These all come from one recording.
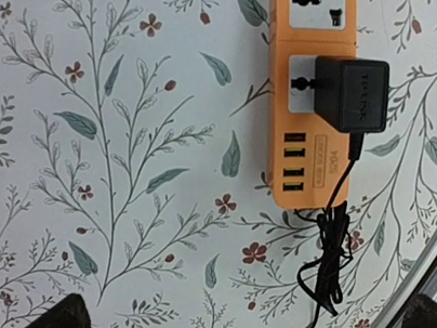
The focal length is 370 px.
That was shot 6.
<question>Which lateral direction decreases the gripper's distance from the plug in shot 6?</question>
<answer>right</answer>
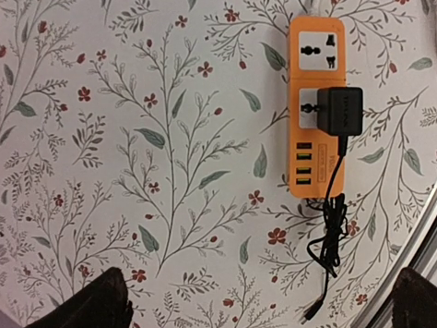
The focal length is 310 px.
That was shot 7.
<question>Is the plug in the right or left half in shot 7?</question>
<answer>right</answer>
